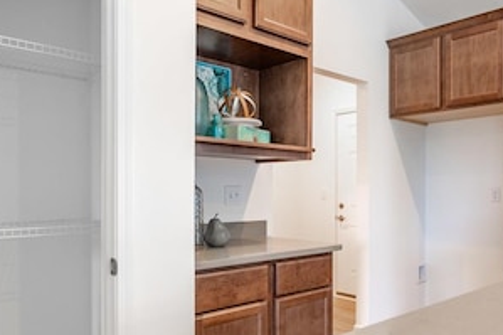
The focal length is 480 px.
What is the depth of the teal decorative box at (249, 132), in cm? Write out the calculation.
Edges: (223, 131), (271, 136)
True size ≈ 23.0 cm
Size in the image = √((271 - 223)² + (136 - 131)²) = 48 px
Distance = focal length × true size / size in the image = 480 × 23.0 / 48 = 230.0 cm
